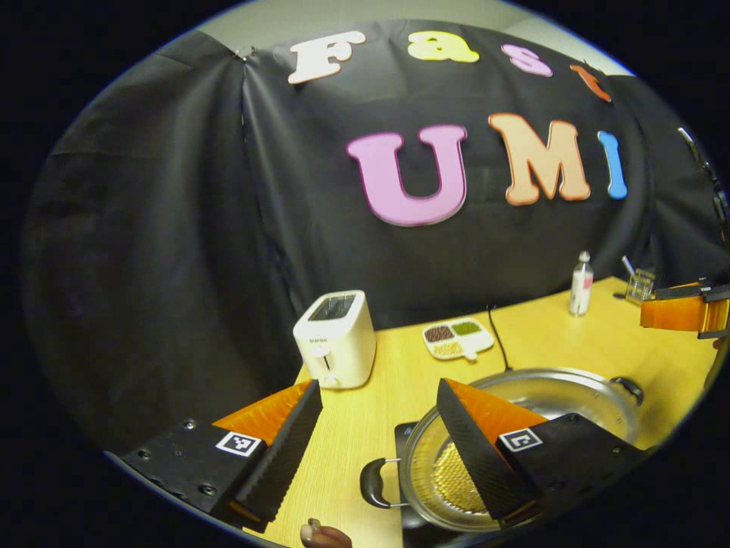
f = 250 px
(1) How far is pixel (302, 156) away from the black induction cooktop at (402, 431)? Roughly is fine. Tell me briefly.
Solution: Somewhere around 30 inches.
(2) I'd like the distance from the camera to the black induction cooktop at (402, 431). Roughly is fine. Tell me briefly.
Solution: Close to 10 inches.
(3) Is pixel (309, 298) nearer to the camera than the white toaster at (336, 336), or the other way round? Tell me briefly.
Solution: I'd say the white toaster at (336, 336).
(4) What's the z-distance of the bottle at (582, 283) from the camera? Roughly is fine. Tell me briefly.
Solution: It's about 18 inches away.
